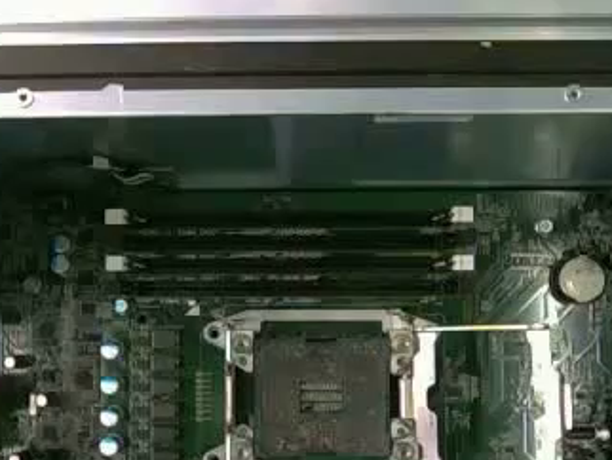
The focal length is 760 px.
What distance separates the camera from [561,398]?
329 mm

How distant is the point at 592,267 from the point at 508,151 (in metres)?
0.09

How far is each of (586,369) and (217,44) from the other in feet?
0.75

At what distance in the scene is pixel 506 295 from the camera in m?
0.34

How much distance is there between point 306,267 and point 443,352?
0.07 m

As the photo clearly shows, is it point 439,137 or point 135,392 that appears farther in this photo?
point 135,392

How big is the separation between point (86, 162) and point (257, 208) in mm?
80

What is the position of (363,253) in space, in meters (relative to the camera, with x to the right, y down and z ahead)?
(0.025, 0.011, 0.333)

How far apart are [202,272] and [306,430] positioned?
82mm

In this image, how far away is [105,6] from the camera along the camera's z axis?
368 millimetres

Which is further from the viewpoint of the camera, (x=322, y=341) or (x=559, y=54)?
(x=322, y=341)

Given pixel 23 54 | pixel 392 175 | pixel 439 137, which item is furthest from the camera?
pixel 392 175

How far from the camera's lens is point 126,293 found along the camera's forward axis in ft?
1.06

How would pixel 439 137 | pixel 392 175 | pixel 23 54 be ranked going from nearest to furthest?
1. pixel 23 54
2. pixel 439 137
3. pixel 392 175

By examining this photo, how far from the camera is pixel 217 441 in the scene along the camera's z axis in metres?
0.32

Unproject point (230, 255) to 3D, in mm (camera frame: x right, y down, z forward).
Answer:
(-33, 12, 333)

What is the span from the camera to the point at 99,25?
0.37 m

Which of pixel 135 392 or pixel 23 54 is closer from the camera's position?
pixel 23 54

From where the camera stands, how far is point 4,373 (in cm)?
32.1

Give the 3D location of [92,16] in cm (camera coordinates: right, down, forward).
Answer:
(-10.4, -10.3, 36.7)

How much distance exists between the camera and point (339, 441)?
322mm

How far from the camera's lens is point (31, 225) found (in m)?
0.33

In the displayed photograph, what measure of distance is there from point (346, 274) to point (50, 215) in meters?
0.14
